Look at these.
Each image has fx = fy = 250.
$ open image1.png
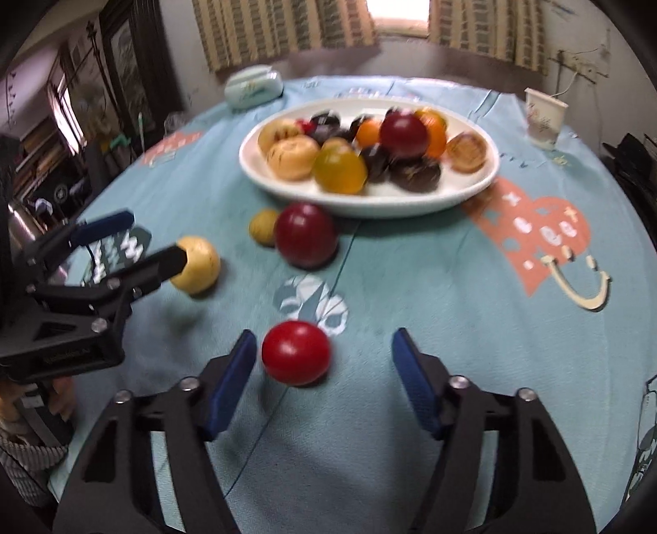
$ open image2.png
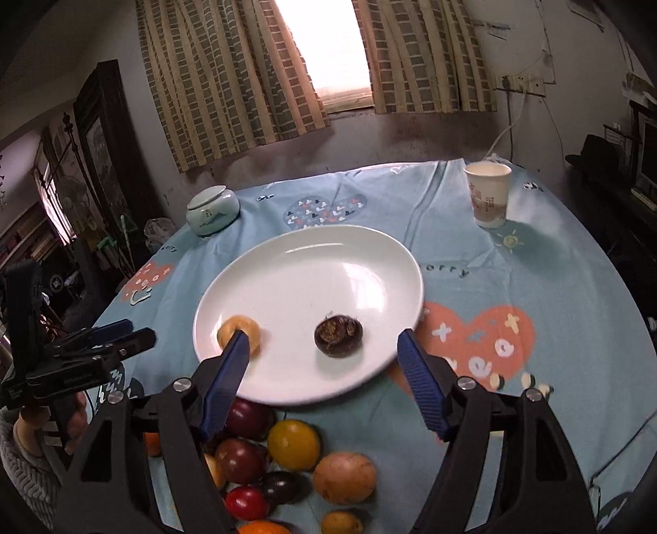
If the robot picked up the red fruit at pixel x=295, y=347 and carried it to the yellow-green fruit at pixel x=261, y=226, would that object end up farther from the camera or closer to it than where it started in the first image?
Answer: Farther.
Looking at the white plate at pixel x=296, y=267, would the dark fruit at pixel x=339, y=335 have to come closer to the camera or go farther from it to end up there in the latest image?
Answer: Farther.
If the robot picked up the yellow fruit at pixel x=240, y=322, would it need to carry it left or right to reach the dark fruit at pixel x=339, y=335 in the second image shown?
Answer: Right.
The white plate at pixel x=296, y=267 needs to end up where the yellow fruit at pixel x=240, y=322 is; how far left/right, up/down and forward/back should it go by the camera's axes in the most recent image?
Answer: 46 mm left; 55 mm down; 104 mm back.
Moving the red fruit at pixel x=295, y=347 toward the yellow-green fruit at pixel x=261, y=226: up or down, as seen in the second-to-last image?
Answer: Up.
